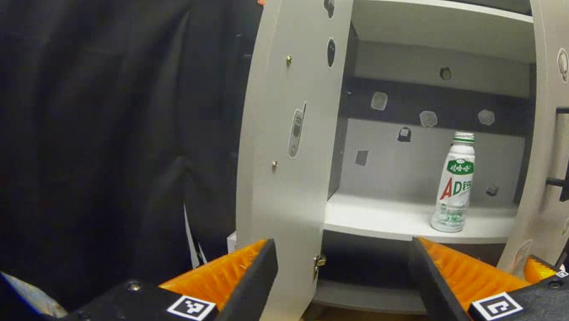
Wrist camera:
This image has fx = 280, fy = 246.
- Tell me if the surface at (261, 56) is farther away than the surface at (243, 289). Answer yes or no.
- Yes
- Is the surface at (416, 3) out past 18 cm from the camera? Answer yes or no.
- Yes
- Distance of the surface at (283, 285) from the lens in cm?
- 30.8 cm
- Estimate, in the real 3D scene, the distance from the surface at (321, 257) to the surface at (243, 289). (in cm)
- 38.7 cm
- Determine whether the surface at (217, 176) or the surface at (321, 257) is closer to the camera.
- The surface at (321, 257)
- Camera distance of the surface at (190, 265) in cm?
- 107.5 cm
